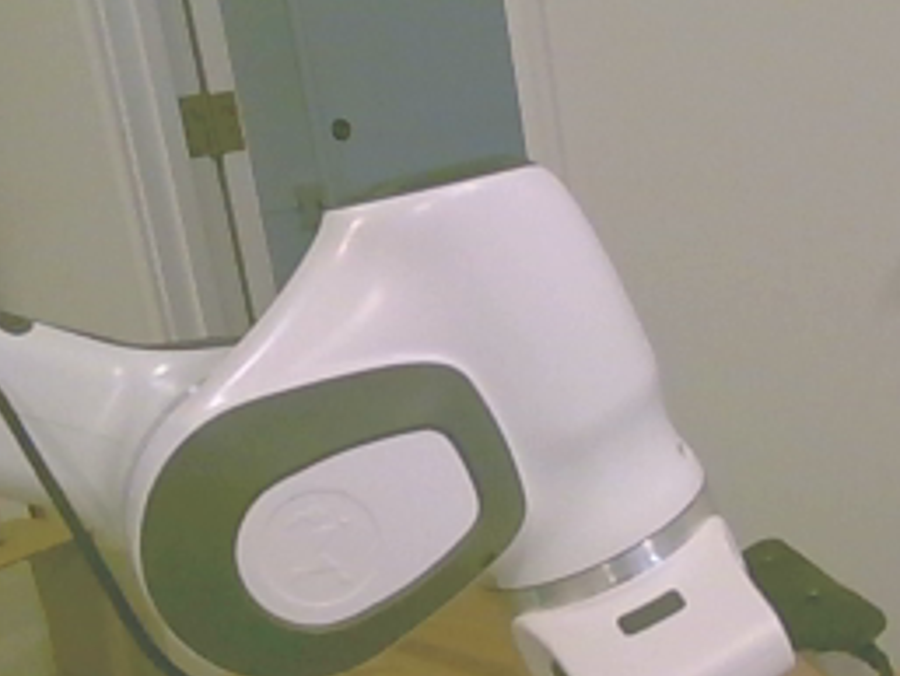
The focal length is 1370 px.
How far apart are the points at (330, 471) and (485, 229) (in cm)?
8.6
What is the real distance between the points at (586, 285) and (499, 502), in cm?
7.4
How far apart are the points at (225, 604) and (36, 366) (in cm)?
14.0
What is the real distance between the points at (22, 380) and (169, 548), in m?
0.123
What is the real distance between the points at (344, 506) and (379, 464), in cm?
1.5
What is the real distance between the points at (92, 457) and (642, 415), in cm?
19.4
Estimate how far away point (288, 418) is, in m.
0.381
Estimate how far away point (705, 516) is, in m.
0.453
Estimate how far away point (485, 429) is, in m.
0.401
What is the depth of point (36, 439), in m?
0.464
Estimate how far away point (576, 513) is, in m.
0.430
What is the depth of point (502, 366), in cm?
41.3
